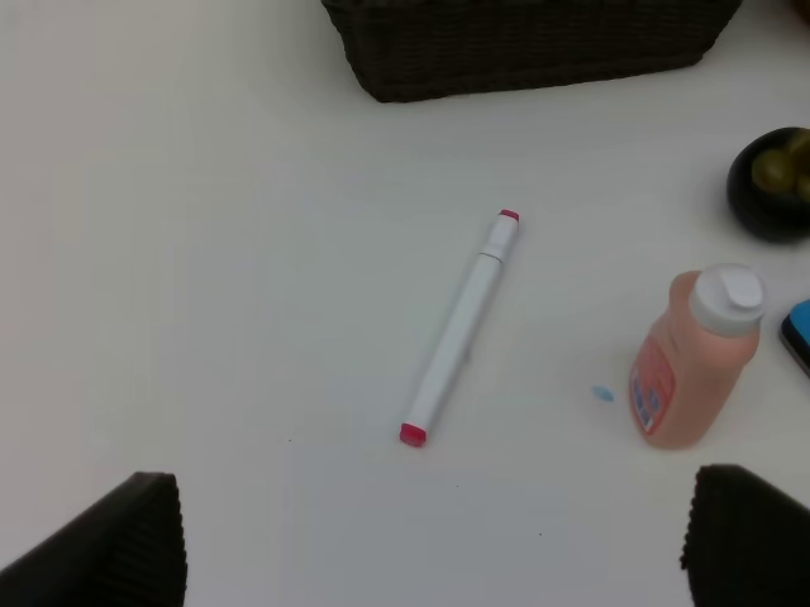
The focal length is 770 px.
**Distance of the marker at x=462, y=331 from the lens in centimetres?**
About 39.3 cm.

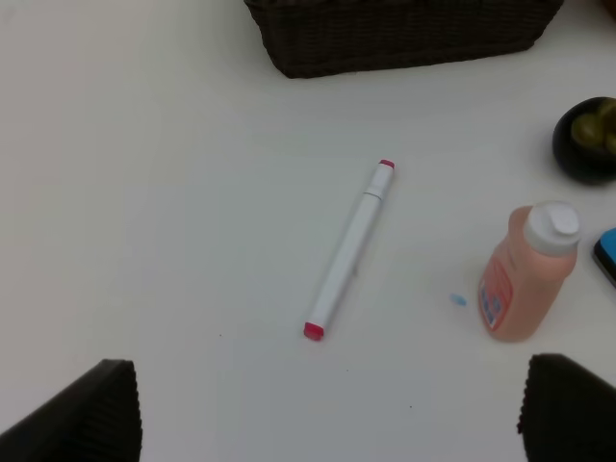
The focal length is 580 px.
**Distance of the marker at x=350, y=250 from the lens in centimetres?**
About 39.4 cm.

